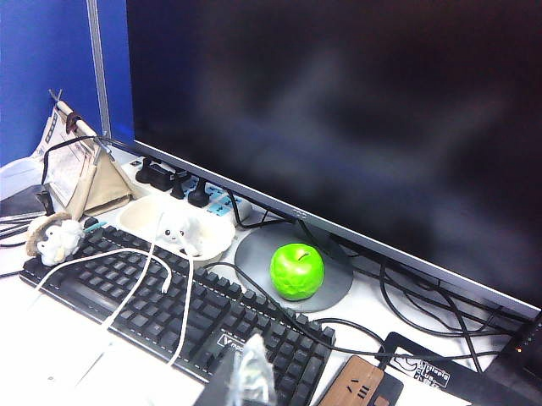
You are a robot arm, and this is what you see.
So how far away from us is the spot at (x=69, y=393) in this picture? Approximately 435 mm.
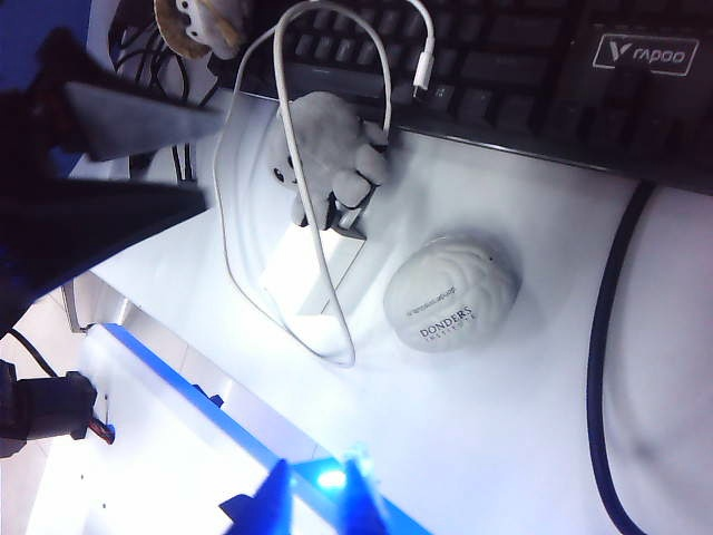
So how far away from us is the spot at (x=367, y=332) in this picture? Approximately 342 mm.
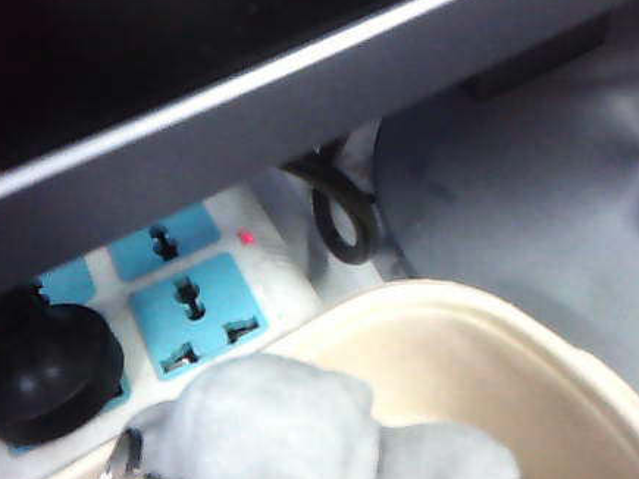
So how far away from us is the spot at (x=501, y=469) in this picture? Approximately 114 mm.
